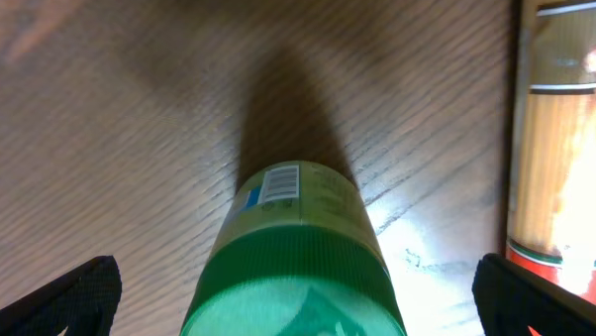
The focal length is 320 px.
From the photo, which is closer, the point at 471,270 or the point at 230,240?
the point at 230,240

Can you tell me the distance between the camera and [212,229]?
17.0 centimetres

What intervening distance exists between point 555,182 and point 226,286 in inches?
5.33

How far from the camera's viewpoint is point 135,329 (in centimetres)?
19.7

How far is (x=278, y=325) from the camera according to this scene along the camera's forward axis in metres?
0.081

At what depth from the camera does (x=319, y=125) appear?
148 mm

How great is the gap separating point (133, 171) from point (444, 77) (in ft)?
0.500

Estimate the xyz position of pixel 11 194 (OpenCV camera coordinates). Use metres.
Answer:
(-0.147, 0.014, 0.165)

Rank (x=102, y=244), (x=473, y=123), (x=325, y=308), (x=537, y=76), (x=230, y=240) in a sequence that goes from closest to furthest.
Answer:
1. (x=325, y=308)
2. (x=230, y=240)
3. (x=537, y=76)
4. (x=473, y=123)
5. (x=102, y=244)

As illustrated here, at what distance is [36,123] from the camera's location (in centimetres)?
15.1

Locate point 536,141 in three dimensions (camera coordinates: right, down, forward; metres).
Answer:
(0.097, -0.011, 0.129)

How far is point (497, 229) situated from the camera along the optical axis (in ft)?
0.545

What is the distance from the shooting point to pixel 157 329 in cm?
19.7

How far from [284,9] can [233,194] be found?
0.089 metres

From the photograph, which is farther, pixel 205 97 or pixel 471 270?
pixel 471 270

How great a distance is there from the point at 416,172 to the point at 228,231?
0.313 feet

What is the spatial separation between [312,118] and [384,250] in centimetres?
8.2

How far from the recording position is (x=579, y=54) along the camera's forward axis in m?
0.110

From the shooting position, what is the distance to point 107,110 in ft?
0.486

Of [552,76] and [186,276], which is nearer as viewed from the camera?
[552,76]

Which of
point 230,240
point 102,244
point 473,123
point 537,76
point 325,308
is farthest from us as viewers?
point 102,244

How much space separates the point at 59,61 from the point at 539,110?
20.2 centimetres

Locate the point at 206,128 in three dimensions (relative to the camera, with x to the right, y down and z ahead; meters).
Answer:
(-0.043, -0.018, 0.150)
